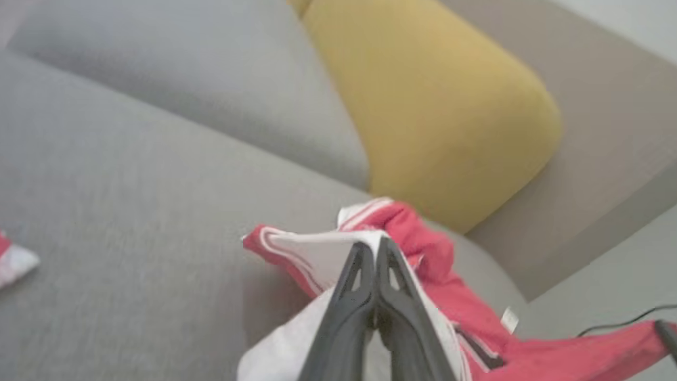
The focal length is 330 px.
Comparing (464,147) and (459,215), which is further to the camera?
(459,215)

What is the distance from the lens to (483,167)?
0.657 meters

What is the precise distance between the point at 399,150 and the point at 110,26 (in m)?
0.517

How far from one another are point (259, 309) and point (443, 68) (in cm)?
66.3

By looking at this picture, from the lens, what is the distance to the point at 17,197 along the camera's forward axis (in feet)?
0.674

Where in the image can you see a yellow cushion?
(434,90)

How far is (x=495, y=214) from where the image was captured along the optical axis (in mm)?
826

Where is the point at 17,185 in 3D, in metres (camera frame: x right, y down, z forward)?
(-0.193, -0.003, 0.211)

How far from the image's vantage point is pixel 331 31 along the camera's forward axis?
3.953ft

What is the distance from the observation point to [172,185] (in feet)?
0.960

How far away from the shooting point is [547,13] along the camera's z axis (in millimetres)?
915

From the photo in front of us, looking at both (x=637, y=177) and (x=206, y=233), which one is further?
(x=637, y=177)

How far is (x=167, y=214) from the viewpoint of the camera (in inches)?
10.37

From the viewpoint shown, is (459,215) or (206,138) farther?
(459,215)

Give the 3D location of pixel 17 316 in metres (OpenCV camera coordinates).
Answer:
(-0.153, 0.060, 0.160)

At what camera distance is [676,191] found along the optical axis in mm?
658

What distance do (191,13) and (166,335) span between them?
644 millimetres

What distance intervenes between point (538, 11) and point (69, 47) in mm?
1098
